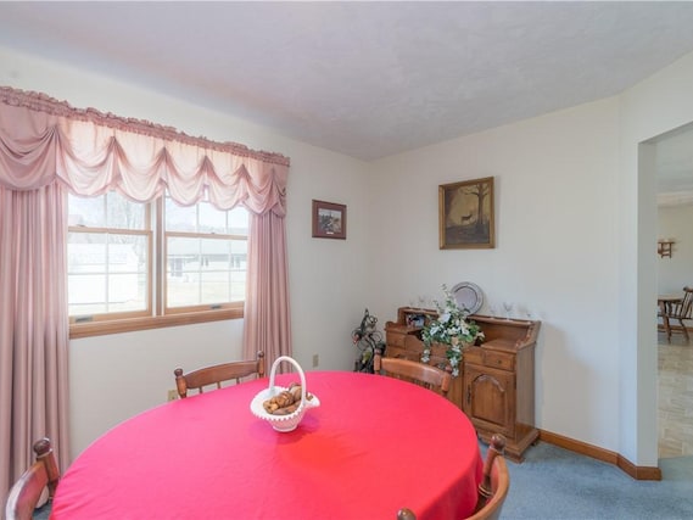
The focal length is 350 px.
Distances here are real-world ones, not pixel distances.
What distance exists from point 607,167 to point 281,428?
2.77 metres

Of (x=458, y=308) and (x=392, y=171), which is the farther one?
(x=392, y=171)

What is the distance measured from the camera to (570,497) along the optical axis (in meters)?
2.11

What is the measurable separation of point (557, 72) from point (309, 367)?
3.04 metres

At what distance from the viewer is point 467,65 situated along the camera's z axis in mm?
2069

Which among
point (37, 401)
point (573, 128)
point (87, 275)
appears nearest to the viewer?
point (37, 401)

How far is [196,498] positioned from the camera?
886 mm

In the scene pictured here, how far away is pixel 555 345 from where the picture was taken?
2.76 metres

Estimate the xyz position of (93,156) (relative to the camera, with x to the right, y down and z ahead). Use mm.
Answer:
(-1547, -631, 2111)

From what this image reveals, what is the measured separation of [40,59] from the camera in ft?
6.50

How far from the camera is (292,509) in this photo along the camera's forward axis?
85 centimetres

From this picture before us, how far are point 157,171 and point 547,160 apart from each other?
2.93 m

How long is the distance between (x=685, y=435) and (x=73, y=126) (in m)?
4.93

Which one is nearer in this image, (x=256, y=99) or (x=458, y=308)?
(x=256, y=99)

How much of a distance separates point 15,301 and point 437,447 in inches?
89.7

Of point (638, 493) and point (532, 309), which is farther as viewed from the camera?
point (532, 309)

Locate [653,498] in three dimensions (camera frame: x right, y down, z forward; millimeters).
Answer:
(1803, 1405, 2094)

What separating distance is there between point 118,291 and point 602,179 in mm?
3511

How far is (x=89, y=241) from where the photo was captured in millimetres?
2276

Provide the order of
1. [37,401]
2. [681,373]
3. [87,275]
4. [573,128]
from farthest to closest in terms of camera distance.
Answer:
[681,373] > [573,128] > [87,275] > [37,401]

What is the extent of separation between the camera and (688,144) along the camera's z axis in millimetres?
3315

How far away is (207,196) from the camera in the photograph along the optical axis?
2.66 meters

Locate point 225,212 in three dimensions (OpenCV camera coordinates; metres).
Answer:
(-1.02, -0.40, 2.94)
